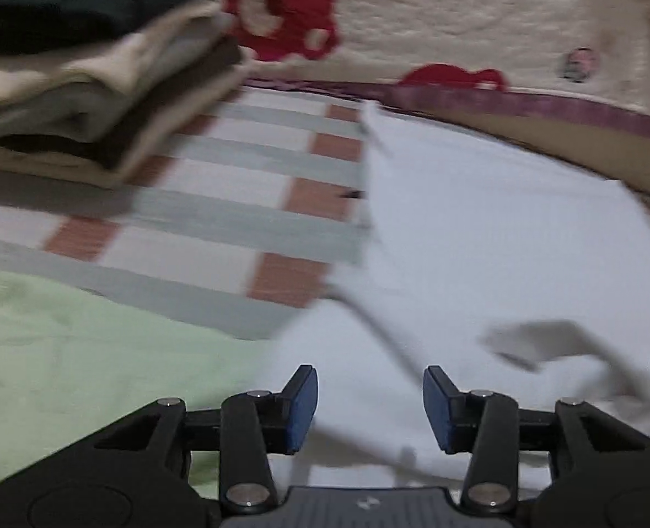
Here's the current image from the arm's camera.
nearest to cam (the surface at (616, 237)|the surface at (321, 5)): The surface at (616, 237)
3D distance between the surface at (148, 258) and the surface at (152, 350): 12.0 centimeters
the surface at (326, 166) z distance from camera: 47.4 centimeters
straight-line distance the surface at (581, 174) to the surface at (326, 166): 47.8 centimeters
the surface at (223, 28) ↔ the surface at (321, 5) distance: 19.5 centimeters
